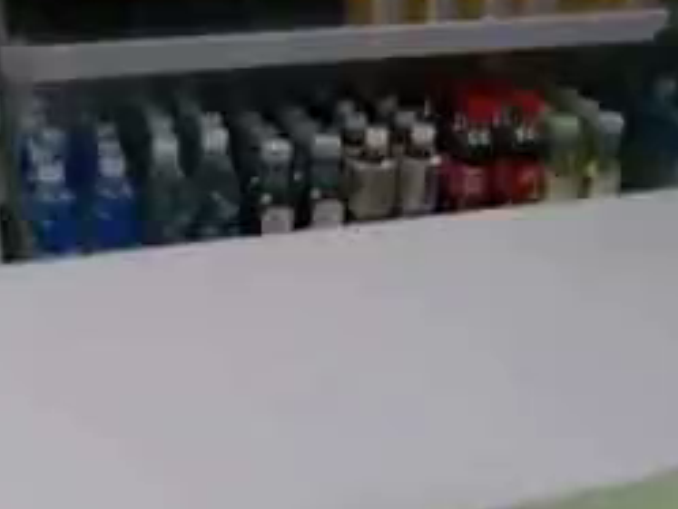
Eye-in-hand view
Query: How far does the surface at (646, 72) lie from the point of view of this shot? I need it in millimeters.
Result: Roughly 1428 mm.
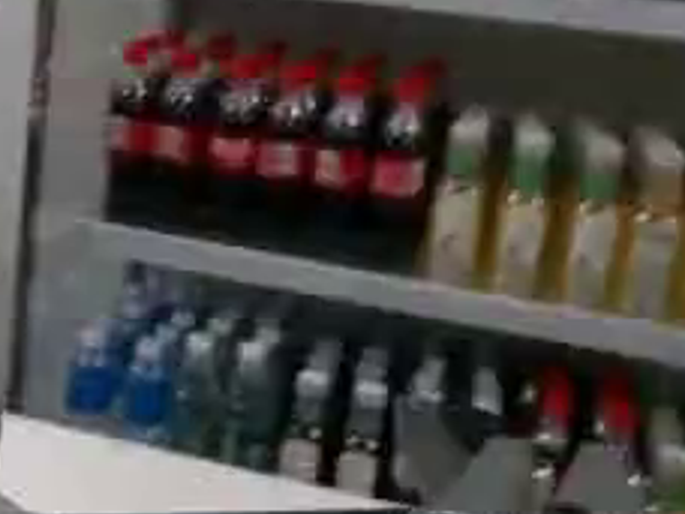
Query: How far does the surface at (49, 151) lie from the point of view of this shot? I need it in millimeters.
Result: Roughly 1258 mm.
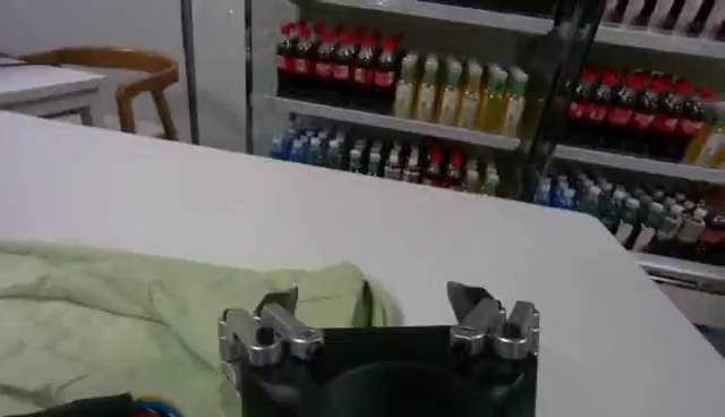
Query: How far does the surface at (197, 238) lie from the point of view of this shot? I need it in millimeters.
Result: Roughly 415 mm.
